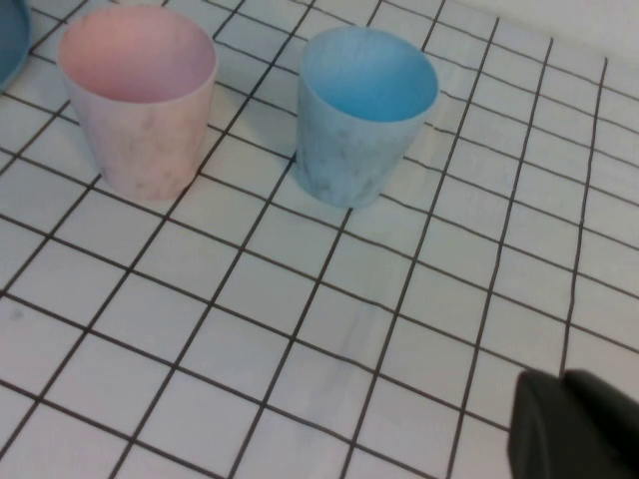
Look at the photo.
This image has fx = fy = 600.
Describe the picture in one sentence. A pink cup and a light blue cup stand on a white surface with black grid lines, with part of another blue object at the left edge and a dark gripper at the lower right.
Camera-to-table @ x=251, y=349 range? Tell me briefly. Roughly 32.3cm from the viewpoint.
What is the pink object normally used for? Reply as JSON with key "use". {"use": "holding drinks"}
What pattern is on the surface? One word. Grid
